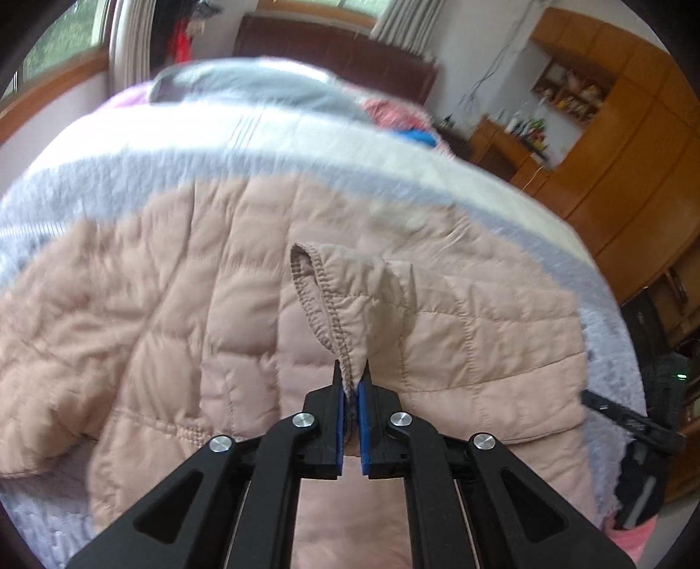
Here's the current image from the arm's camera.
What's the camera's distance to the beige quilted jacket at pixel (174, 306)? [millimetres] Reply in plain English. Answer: From the viewpoint of this photo, the beige quilted jacket at pixel (174, 306) is 154 mm away.
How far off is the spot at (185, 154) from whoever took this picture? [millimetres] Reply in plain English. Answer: Measured from the camera, the spot at (185, 154) is 263 mm away.
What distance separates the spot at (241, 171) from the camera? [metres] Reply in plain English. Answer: The z-distance from the camera to the spot at (241, 171) is 0.271 m.
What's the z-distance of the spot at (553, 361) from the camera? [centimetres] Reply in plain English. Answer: The camera sees the spot at (553, 361) at a depth of 22.1 cm.
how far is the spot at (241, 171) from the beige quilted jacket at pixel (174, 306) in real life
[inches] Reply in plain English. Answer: The distance of the beige quilted jacket at pixel (174, 306) from the spot at (241, 171) is about 7.6 in.
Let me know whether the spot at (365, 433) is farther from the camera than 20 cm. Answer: no
